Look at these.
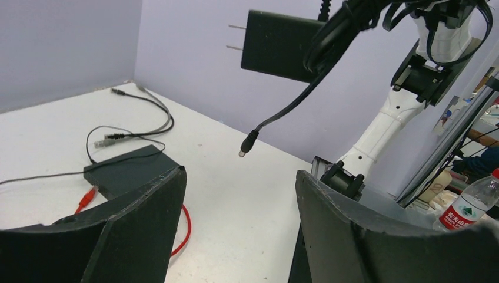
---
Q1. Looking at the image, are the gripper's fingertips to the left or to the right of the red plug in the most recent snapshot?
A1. Right

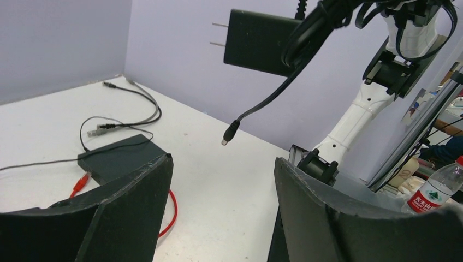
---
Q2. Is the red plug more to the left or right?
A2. Left

